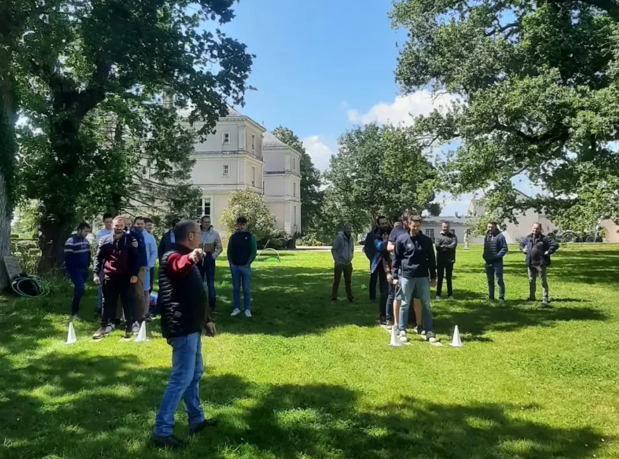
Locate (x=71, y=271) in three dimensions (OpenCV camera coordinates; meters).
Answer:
(-4.26, 0.75, 9.32)

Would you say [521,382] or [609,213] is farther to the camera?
[609,213]

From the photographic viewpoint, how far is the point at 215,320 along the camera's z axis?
9.92m

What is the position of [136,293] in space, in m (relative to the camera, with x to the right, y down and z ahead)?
(-2.86, 1.06, 8.61)

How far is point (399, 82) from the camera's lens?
21702 mm

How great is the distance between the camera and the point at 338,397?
5.71 m

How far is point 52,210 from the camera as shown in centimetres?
1546

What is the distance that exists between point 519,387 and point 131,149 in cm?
1674

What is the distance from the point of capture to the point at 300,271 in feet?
67.1

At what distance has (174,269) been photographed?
4347 millimetres

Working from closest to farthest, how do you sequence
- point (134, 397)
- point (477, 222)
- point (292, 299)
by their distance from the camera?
point (134, 397), point (292, 299), point (477, 222)

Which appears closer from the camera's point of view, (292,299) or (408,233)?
(408,233)

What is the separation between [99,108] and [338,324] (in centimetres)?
1286

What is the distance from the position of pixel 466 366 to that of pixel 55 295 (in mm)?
9660

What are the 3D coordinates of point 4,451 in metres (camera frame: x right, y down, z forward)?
(-2.53, 1.84, 4.33)

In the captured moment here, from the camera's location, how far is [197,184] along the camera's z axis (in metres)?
49.1

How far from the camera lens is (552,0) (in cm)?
1834

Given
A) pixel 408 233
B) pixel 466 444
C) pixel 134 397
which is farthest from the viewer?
pixel 408 233

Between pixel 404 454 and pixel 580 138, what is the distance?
15.0 metres

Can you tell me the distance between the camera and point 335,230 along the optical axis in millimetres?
49650

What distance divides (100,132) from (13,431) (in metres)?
16.6

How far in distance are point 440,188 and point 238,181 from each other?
30.5 m
